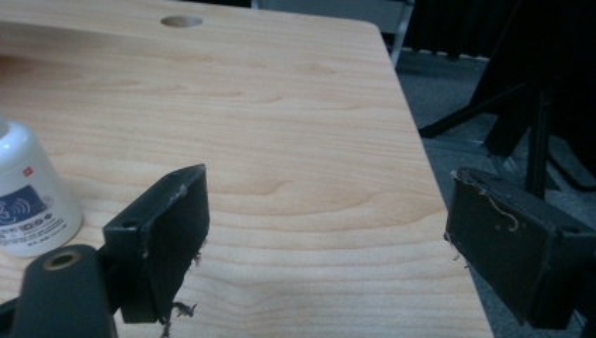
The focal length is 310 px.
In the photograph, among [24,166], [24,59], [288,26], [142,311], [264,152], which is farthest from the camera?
[288,26]

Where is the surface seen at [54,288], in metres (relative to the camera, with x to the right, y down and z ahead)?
(-0.042, 0.021, 0.053)

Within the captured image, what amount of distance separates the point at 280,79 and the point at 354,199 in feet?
0.49

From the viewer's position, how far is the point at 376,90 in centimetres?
27.4

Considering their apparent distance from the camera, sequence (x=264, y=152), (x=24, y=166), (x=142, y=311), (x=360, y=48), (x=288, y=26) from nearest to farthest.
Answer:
(x=142, y=311) < (x=24, y=166) < (x=264, y=152) < (x=360, y=48) < (x=288, y=26)

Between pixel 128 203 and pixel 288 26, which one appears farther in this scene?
pixel 288 26

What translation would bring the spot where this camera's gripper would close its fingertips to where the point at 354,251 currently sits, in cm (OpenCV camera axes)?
(1.9, 3.3, 3.3)

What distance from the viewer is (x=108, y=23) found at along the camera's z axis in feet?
1.16

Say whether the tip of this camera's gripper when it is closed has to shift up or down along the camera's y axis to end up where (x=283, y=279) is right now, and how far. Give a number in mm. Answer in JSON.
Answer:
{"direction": "down", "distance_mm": 41}

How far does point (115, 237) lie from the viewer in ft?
0.20

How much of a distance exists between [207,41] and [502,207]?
1.078ft

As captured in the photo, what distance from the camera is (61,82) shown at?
241mm

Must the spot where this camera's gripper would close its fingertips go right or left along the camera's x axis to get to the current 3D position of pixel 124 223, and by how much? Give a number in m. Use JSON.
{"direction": "left", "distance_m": 0.045}

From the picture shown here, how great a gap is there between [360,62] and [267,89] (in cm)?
11.8

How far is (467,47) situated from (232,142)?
1.78 meters

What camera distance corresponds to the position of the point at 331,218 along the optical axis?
16.0cm

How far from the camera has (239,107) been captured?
0.23 metres

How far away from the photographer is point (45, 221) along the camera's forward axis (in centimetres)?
12.5

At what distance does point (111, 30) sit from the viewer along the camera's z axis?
33.9cm

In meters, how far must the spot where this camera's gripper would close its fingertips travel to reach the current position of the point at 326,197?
0.06

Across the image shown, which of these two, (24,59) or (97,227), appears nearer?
(97,227)

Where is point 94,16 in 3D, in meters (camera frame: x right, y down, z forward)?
(-0.247, -0.185, 0.369)

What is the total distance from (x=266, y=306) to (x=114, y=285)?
0.239 feet

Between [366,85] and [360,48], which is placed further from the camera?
[360,48]

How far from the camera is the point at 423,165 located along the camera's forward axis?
0.20 m

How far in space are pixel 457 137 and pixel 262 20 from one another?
1073 millimetres

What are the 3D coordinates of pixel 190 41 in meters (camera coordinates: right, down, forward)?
(-0.114, -0.136, 0.325)
